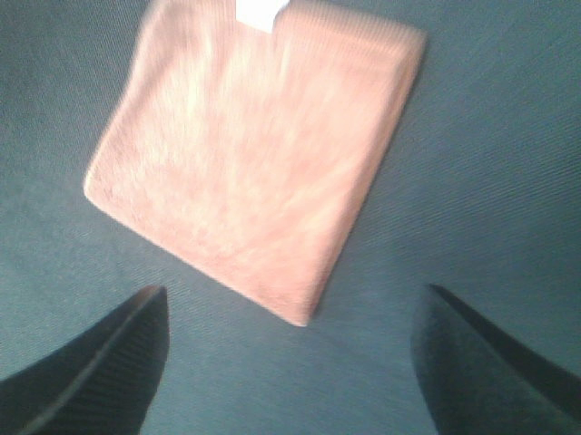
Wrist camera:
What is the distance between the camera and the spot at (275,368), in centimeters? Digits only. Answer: 27.2
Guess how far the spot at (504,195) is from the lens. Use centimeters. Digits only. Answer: 22.8
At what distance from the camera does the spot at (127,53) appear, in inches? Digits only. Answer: 11.8
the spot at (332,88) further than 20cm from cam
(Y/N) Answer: Y
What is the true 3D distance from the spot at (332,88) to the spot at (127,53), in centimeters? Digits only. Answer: 14.4
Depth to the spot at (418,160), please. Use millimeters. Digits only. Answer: 241
